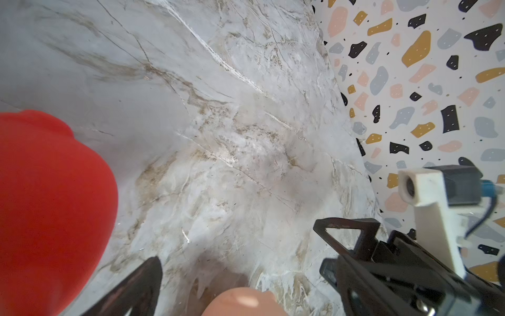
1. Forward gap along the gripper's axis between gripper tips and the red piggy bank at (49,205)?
0.8 centimeters.
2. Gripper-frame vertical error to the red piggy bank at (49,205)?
3.2 centimeters up.
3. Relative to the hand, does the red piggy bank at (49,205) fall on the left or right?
Left.
